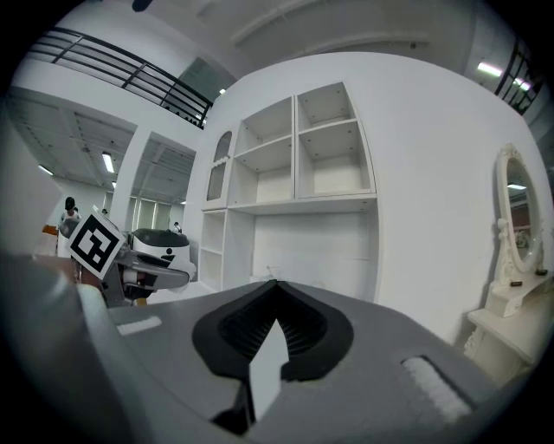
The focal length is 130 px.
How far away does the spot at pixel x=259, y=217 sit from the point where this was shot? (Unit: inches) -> 34
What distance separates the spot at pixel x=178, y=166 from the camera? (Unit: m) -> 2.31
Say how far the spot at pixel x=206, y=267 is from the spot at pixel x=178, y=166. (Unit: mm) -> 2678
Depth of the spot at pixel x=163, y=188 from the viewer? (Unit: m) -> 3.60
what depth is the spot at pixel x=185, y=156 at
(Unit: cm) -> 199
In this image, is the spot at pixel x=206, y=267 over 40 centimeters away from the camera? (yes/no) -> Yes
